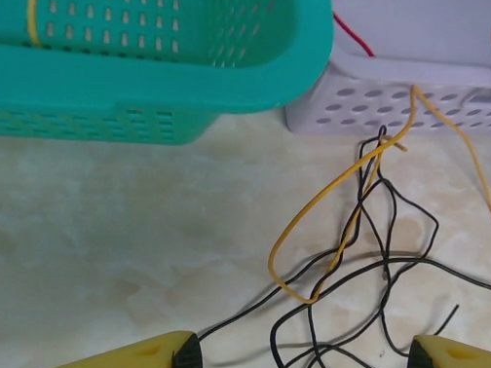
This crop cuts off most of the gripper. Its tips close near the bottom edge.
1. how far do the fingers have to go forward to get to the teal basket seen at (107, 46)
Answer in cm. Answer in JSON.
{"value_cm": 15.5}
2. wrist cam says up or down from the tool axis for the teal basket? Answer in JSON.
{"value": "up"}
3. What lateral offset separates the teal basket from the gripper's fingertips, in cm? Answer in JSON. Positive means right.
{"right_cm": -10.7}
